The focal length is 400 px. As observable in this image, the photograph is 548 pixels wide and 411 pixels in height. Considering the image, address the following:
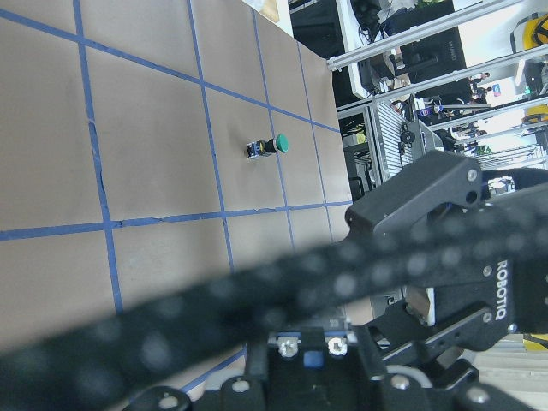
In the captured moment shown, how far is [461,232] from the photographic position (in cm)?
17.9

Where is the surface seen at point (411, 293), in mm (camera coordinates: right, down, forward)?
(65, 43, 192)

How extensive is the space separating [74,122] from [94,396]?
435 mm

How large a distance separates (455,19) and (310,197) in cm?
62.8

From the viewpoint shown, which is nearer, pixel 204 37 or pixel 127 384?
pixel 127 384

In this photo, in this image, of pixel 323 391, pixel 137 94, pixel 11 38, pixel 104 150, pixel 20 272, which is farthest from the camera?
pixel 137 94

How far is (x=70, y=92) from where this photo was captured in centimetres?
47.9

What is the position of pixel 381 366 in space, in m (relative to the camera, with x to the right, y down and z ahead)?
(0.030, 0.046, 0.113)

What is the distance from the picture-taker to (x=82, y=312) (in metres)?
0.445

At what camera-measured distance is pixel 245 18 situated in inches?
34.99

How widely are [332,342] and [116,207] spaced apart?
44.3 centimetres

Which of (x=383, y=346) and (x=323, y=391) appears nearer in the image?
(x=323, y=391)

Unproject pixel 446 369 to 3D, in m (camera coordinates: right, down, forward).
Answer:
(0.088, 0.086, 0.206)

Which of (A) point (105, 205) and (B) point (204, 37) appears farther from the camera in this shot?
(B) point (204, 37)

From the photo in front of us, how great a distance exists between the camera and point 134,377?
122 millimetres

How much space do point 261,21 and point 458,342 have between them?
92.6cm

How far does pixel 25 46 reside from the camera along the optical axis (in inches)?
17.24

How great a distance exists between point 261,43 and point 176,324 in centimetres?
90.8

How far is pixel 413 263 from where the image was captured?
170 mm

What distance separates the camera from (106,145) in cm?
51.1

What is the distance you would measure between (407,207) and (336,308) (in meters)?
0.052

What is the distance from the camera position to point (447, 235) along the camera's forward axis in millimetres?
176

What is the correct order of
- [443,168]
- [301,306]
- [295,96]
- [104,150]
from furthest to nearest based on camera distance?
[295,96] > [104,150] > [443,168] > [301,306]
